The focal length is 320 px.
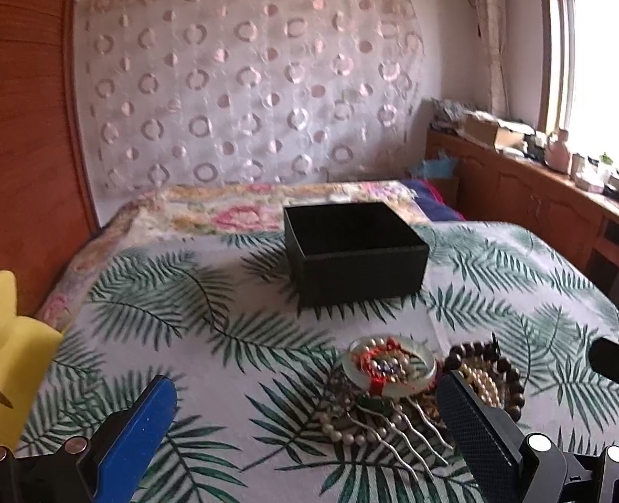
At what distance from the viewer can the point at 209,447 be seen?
17.7 centimetres

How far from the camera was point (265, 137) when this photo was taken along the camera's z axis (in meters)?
2.041

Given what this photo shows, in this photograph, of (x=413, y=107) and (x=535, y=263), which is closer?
(x=535, y=263)

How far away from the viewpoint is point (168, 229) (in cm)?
110.5

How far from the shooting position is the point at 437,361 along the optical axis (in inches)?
8.96

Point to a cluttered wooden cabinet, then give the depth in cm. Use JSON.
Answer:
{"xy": [543, 180], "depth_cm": 122.8}

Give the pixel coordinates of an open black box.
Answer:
(354, 251)

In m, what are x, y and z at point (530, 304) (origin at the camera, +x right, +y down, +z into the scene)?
(0.258, 0.055, 0.309)

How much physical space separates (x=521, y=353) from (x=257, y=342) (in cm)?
24.8

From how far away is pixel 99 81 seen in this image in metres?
1.584

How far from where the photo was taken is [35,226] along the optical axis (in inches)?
29.34

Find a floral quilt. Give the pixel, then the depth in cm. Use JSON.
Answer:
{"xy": [229, 211], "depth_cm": 127.3}

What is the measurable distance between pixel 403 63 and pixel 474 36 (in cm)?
71.4

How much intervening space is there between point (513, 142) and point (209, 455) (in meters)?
2.024

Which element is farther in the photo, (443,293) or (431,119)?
(431,119)

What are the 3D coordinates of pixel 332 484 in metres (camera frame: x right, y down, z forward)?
(0.015, 0.140, 0.158)

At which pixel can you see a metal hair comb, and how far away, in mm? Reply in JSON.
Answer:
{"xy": [405, 434], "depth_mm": 182}

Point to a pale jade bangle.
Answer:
(388, 366)

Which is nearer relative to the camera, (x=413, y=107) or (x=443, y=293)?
(x=443, y=293)

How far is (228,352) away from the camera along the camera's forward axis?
25.6cm

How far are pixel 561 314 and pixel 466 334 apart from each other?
0.496 feet

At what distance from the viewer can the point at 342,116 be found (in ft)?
6.749

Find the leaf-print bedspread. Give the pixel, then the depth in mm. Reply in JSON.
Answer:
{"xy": [213, 326], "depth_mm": 284}
